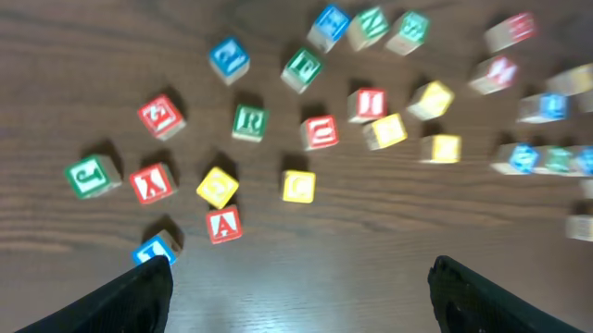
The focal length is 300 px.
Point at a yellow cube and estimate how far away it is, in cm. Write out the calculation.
Location: (217, 189)
Opposite edges: (207, 201), (227, 175)
Size in the image = √((227 - 207)² + (201 - 175)²) = 33 px
True size ≈ 3.1 cm
Distance from the camera = focal length · true size / size in the image = 300 · 3.1 / 33 = 28.2 cm
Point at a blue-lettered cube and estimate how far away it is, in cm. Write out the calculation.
Location: (332, 22)
Opposite edges: (317, 18), (340, 37)
Size in the image = √((340 - 317)² + (37 - 18)²) = 30 px
True size ≈ 3.1 cm
Distance from the camera = focal length · true size / size in the image = 300 · 3.1 / 30 = 31.0 cm
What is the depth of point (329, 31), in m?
0.314
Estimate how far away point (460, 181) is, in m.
0.375
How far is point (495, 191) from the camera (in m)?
0.386
